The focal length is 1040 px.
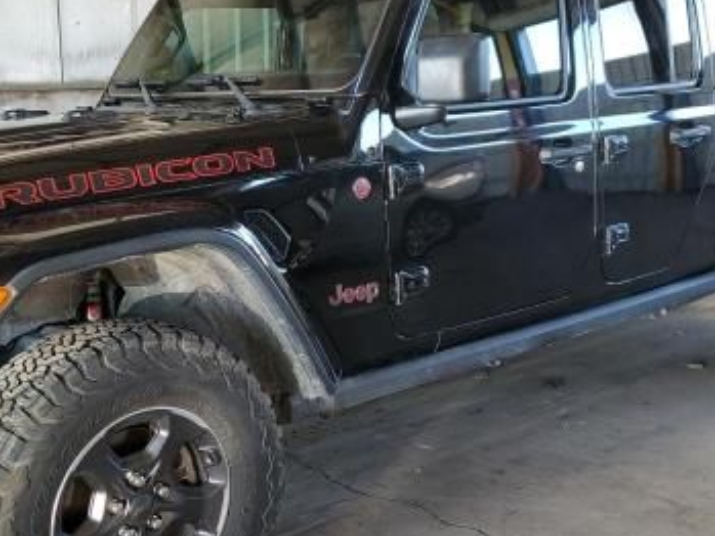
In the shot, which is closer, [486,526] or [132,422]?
[132,422]

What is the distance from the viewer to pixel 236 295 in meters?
2.59

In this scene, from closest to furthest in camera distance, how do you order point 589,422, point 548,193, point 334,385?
point 334,385
point 548,193
point 589,422

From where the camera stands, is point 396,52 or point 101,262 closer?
point 101,262

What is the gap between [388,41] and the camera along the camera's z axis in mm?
2864

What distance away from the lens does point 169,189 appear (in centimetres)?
245

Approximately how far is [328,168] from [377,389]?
63cm

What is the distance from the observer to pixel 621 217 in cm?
360

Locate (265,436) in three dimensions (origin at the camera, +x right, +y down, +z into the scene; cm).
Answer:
(-23, 41, 254)

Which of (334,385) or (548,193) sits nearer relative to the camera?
(334,385)

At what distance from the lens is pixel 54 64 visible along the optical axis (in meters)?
7.40

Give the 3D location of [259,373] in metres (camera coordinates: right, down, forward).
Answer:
(-0.28, 0.30, 2.93)

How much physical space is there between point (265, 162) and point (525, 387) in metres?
2.26

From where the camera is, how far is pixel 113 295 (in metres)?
2.74

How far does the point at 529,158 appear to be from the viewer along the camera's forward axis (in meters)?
3.22

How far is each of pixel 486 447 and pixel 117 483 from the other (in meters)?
1.83

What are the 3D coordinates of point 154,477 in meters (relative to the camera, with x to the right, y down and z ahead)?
(-0.47, 0.48, 2.37)

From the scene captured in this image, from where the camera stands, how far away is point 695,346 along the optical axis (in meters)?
5.10

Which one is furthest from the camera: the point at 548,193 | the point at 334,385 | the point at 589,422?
the point at 589,422

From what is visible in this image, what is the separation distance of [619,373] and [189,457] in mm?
2711

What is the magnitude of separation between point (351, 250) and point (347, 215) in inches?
3.7

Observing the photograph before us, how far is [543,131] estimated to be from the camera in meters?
3.26

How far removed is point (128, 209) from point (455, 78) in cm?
106
